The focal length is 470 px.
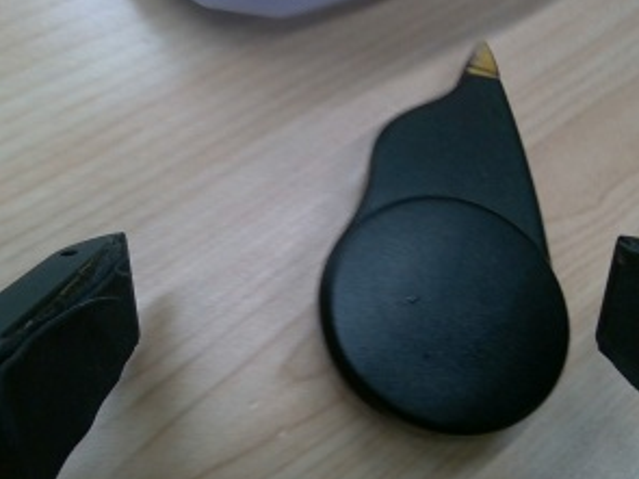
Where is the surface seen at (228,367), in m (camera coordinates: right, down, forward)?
(-0.019, 0.027, 0.100)

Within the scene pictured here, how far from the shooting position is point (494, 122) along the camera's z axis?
4.49 inches

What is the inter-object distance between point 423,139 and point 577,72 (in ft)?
0.217

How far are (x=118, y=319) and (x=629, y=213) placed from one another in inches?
4.87

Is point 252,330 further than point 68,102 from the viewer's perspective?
No

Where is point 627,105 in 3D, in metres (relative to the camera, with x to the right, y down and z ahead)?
(0.090, -0.039, 0.136)

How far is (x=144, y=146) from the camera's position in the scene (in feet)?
0.396

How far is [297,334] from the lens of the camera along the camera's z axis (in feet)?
0.339

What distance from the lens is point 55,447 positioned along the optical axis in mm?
63

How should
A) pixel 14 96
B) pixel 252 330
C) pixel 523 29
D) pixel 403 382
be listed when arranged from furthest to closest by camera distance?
pixel 523 29, pixel 14 96, pixel 252 330, pixel 403 382

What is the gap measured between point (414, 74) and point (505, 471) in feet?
0.340

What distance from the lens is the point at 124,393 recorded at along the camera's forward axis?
0.096 meters

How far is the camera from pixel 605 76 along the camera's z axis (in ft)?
0.459

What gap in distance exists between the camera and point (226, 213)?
11.4 cm

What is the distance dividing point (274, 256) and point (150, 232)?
30mm

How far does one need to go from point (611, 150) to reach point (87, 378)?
5.41 inches

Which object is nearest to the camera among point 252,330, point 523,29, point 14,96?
point 252,330

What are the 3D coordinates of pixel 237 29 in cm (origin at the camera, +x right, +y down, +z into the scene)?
(-2.4, -6.2, 13.9)

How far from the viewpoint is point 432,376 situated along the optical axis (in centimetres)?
8.3

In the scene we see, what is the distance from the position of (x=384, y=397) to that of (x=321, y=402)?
21 millimetres

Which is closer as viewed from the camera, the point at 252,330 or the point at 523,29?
the point at 252,330

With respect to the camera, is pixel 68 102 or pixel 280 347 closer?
pixel 280 347

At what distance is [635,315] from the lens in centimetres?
7.7
